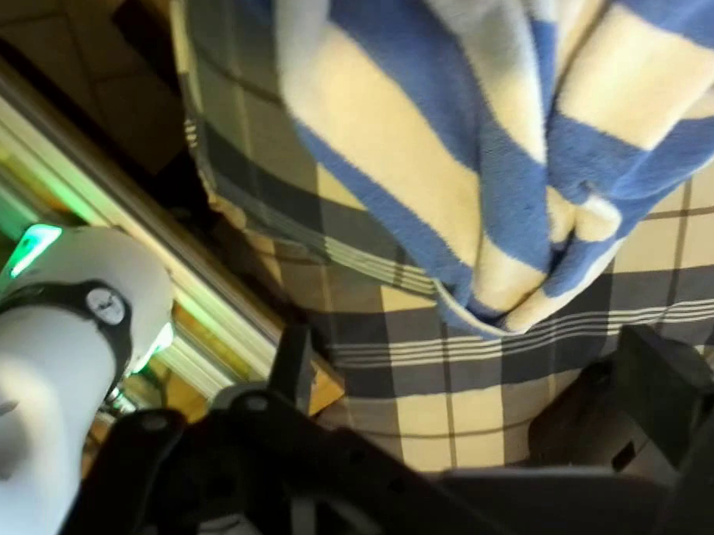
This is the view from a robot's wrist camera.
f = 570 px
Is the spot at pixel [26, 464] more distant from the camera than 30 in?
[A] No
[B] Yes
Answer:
A
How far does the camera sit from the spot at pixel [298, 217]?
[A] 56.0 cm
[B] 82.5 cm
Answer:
A
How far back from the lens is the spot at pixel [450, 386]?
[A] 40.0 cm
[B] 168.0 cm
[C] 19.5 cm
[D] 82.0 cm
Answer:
D
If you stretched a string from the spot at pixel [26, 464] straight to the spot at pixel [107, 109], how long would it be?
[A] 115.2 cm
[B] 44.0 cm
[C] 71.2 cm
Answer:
A
